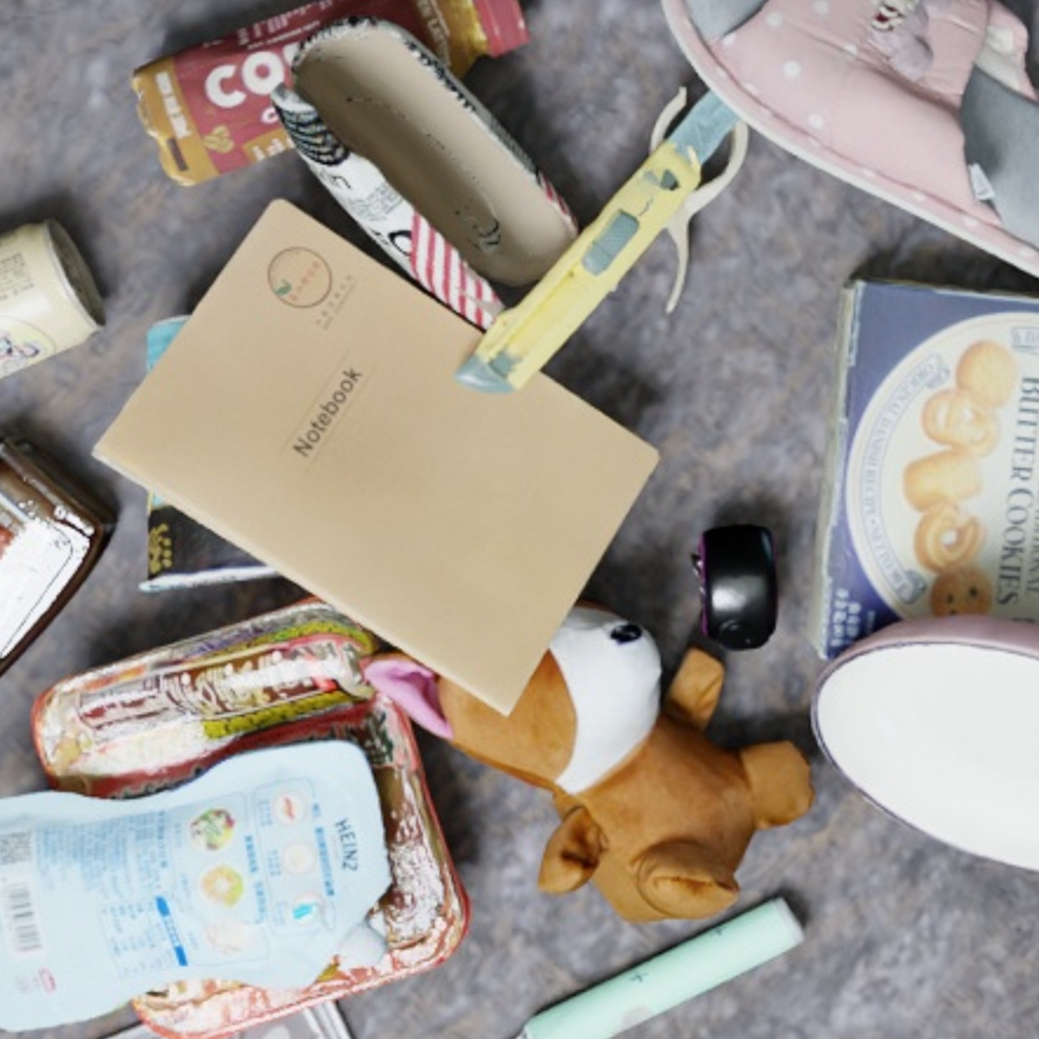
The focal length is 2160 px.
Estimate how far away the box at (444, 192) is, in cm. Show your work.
Opposite edges: (307, 39), (533, 285)
Real size across the line of sight ≈ 14.9 cm
Apparent size = √((533 - 307)² + (285 - 39)²) = 334 px
Depth = focal length · real size / apparent size = 2160 · 14.9 / 334 = 96.4 cm
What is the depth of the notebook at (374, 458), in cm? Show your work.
Opposite edges: (184, 329), (582, 594)
Real size across the line of sight ≈ 21.0 cm
Apparent size = √((582 - 184)² + (594 - 329)²) = 478 px
Depth = focal length · real size / apparent size = 2160 · 21.0 / 478 = 94.9 cm
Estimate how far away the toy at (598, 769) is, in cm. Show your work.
Opposite edges: (395, 653), (635, 922)
Real size across the line of sight ≈ 16.8 cm
Apparent size = √((635 - 395)² + (922 - 653)²) = 361 px
Depth = focal length · real size / apparent size = 2160 · 16.8 / 361 = 100.5 cm
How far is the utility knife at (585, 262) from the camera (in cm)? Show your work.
Opposite edges: (731, 108), (499, 393)
Real size across the line of sight ≈ 16.7 cm
Apparent size = √((731 - 499)² + (393 - 108)²) = 367 px
Depth = focal length · real size / apparent size = 2160 · 16.7 / 367 = 98.3 cm
